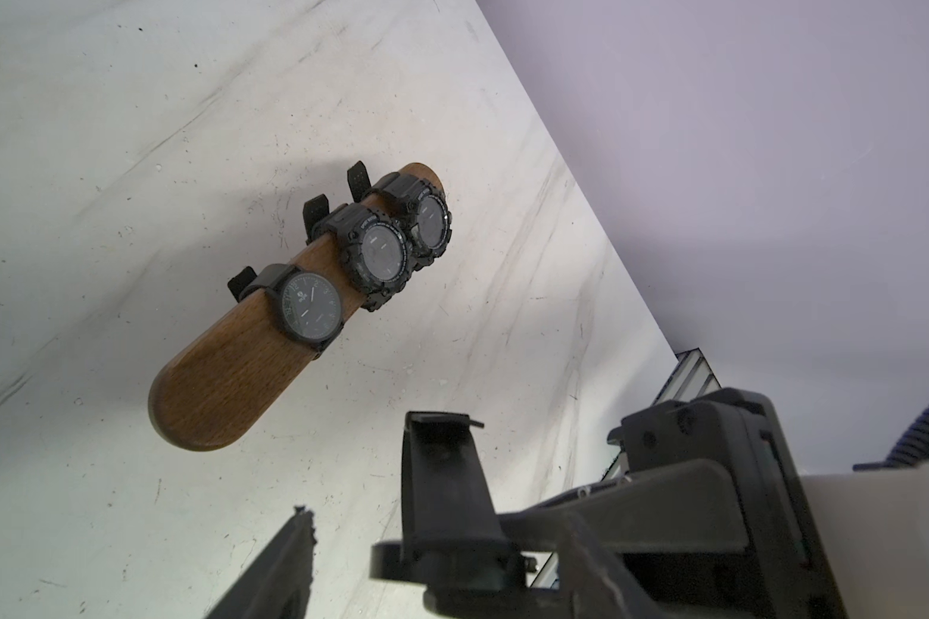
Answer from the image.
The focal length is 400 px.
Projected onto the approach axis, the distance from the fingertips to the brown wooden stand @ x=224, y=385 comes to 105 millimetres.
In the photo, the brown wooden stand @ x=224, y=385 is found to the left of the gripper.
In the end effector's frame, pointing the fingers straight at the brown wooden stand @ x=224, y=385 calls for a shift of 110 millimetres left and 37 millimetres down.
